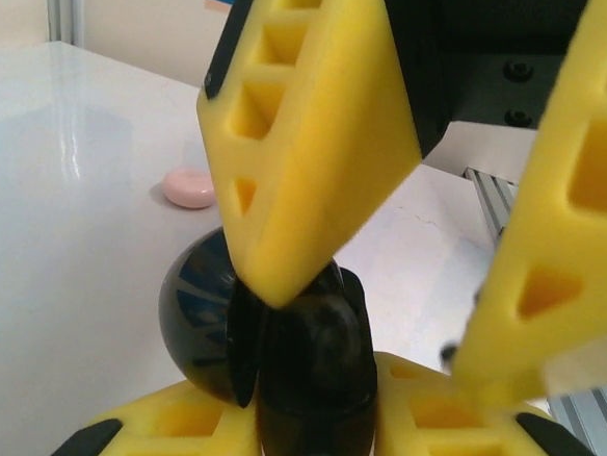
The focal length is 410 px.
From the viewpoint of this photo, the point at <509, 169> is 666 mm away.
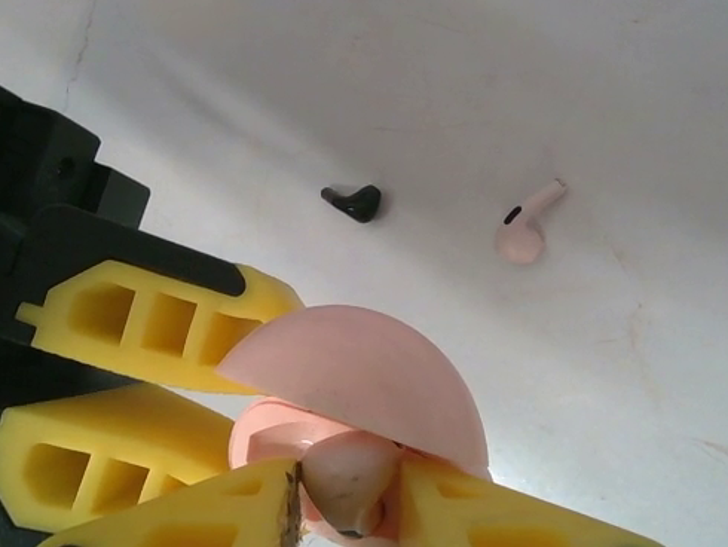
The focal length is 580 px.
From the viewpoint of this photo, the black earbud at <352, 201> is 245 mm away.
